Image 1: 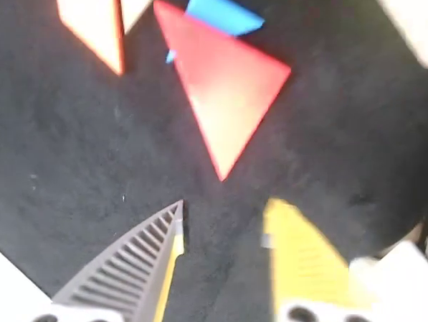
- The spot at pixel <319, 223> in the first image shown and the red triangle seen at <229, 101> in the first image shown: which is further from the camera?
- the spot at pixel <319, 223> in the first image shown
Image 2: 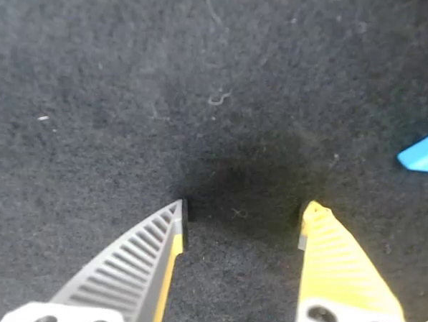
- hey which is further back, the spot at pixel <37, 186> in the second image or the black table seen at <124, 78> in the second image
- the spot at pixel <37, 186> in the second image
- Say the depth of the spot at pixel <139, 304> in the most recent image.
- 7.7 cm
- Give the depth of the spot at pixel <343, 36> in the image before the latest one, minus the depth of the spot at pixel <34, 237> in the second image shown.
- 3.8 cm
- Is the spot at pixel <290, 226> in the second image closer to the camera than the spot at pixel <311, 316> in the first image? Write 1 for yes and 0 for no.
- 0
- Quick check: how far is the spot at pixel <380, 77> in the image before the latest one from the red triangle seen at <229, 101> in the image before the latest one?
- 7.9 cm
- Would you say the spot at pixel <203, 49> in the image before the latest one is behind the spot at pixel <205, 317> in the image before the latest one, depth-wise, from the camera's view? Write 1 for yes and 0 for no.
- 0
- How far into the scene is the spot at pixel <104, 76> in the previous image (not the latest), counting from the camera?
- 16.5 cm
